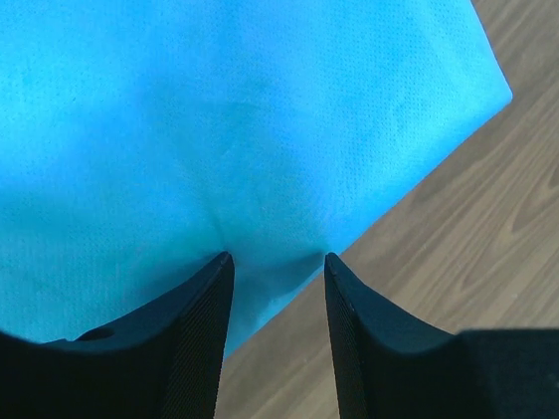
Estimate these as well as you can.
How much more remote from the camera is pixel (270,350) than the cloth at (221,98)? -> 3.7 cm
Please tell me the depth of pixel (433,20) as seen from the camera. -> 15.4 cm
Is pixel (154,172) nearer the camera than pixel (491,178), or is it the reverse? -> Pixel (154,172)
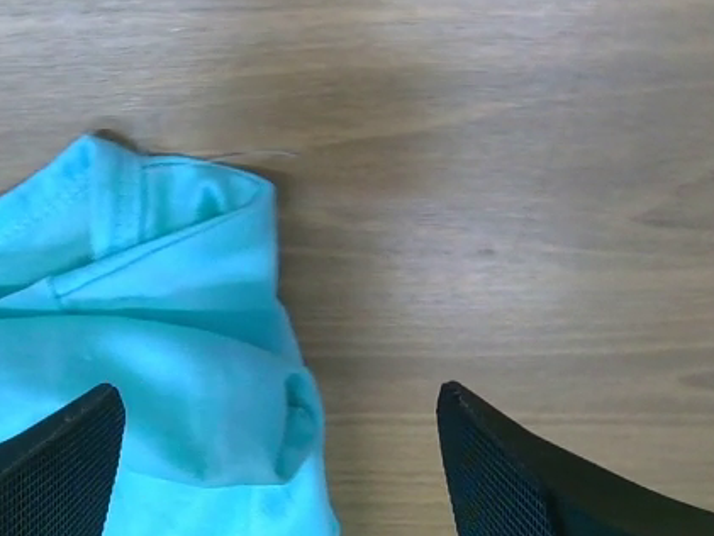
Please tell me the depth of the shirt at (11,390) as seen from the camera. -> 17.0 cm
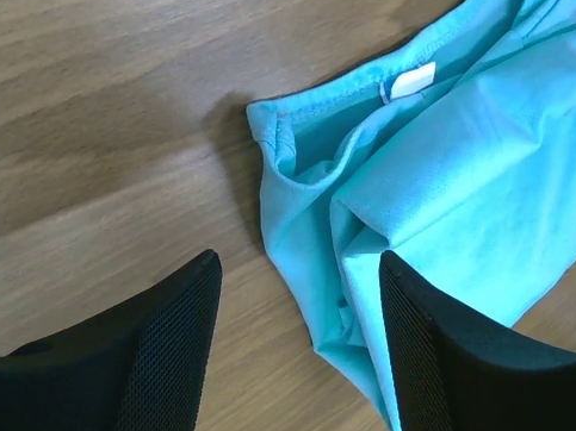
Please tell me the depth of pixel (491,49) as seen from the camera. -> 22.9 cm
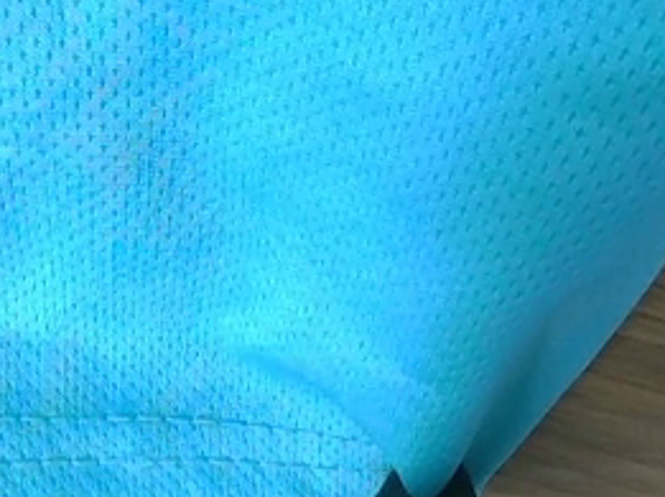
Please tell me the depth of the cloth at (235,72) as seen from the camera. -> 9.5 cm
